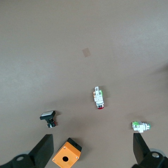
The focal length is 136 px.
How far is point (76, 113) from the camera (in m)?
0.54
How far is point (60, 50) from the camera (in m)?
0.50
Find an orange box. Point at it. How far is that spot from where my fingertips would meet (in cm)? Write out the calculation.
Where the fingertips would meet: pixel (94, 136), depth ≈ 16.4 cm
Orange box: pixel (67, 154), depth ≈ 49.3 cm
Forward = object depth - fingertip depth = 49.3 - 16.4 = 32.9 cm
Right of the fingertips ≈ -11.8 cm
Down from the fingertips ≈ 19.0 cm
Straight-line distance = √(forward² + right² + down²) = √(32.9² + (-11.8)² + 19.0²) = 39.8 cm
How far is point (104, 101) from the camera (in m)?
0.53
